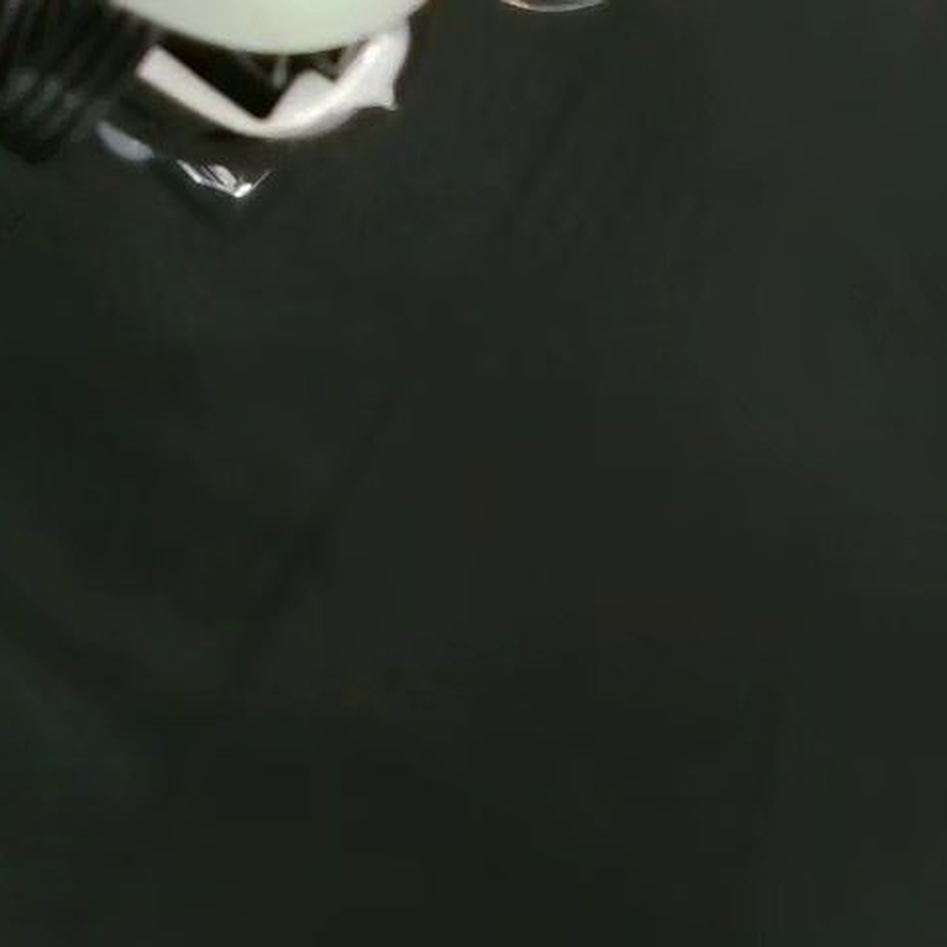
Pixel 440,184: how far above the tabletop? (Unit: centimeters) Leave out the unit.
0.0
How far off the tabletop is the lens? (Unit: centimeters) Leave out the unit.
31.3
